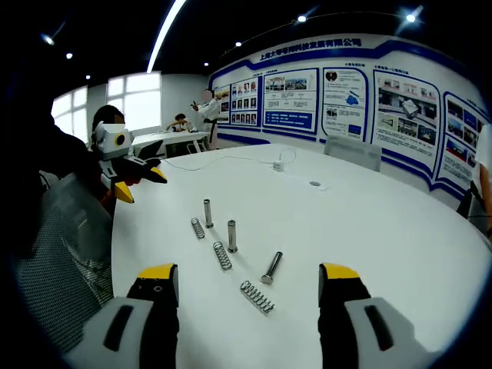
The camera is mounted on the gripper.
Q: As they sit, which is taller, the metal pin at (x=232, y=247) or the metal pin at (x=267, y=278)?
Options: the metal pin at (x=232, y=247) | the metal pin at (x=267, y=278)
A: the metal pin at (x=232, y=247)
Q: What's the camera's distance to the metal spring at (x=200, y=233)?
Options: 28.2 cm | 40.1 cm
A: 28.2 cm
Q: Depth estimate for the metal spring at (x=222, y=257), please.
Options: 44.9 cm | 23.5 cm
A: 23.5 cm
